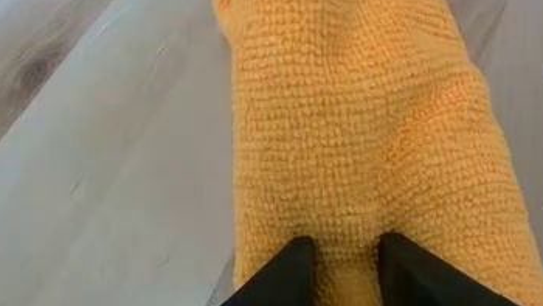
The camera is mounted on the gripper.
(1) In the gripper's own coordinates, how far up or down is the orange towel located at (356, 120) from its approach axis? Reply in plain English.
Solution: Approximately 0.029m up.
(2) Could you work out how far sideways the hand has to go to line up with the orange towel located at (356, 120)? Reply in plain English.
Solution: It's 0.002m right.
(3) What distance along the pointing axis separates the jaws from the orange towel located at (356, 120)? Reply in plain English.
Solution: Approx. 0.008m.
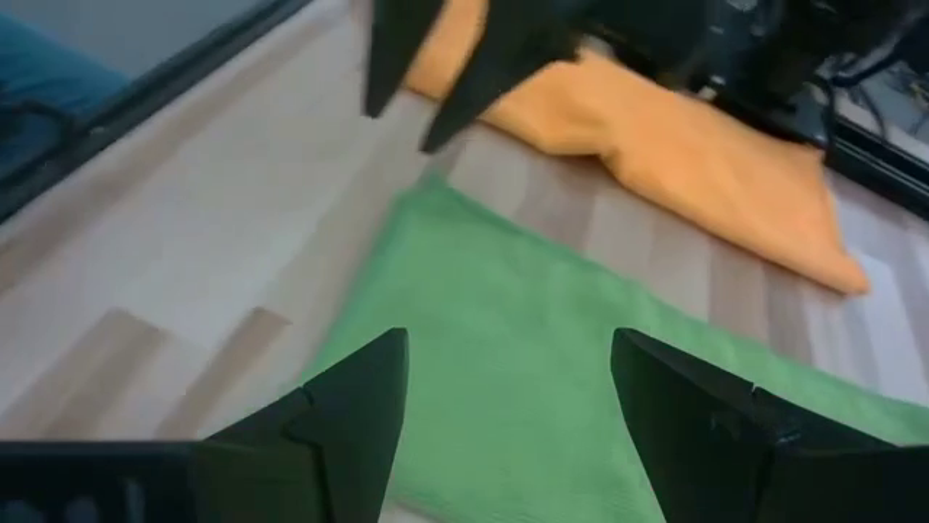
(4) In the gripper's own coordinates, how far up or down is the green cloth located at (507, 362) from its approach axis? Reply in plain English.
Solution: Approximately 0.066m down.
(5) What distance along the pointing axis separates the jaws from the green cloth located at (507, 362)? Reply in plain English.
Solution: Approx. 0.094m.
